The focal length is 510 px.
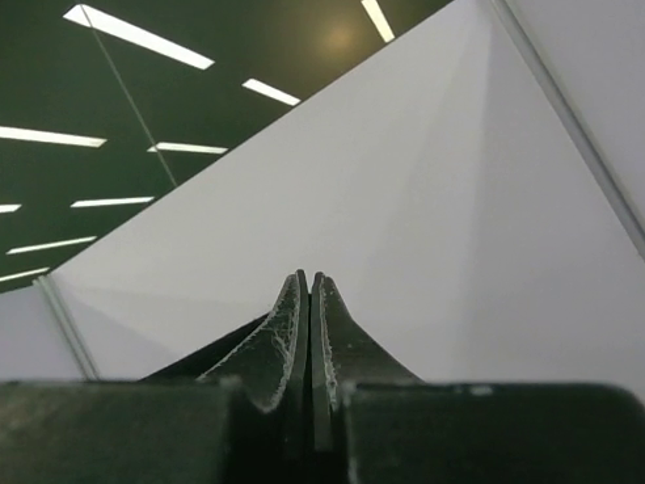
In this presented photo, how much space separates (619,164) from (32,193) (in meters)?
1.085

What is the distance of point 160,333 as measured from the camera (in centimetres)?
121.4

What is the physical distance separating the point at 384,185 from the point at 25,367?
942 millimetres

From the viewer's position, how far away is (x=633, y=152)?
0.757 metres

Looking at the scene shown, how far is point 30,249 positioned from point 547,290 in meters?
1.126

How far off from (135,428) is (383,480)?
0.016 metres

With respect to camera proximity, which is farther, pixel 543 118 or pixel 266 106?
pixel 266 106

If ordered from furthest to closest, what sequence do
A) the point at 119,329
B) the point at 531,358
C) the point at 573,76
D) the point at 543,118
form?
the point at 119,329 → the point at 531,358 → the point at 543,118 → the point at 573,76

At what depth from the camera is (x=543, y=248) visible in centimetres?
93.2

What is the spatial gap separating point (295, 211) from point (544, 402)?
103.4 centimetres

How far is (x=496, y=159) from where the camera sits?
0.933 m

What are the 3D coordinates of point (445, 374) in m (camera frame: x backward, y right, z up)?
(-1.023, 0.241, -0.260)

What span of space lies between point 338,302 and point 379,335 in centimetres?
95.3

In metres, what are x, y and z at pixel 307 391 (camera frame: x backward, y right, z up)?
(-0.075, -0.002, -0.021)

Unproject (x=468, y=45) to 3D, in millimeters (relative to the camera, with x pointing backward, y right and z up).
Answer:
(-917, 267, 359)

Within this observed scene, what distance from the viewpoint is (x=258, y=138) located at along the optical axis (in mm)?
1062

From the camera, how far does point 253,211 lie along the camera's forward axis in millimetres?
1091

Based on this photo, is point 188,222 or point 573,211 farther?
point 188,222

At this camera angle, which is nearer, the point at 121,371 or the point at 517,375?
the point at 517,375

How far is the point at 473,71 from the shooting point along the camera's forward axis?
3.019 feet

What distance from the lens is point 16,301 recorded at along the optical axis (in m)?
1.278

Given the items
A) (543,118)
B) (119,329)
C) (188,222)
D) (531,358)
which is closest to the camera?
(543,118)

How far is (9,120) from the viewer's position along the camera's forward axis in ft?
2.698
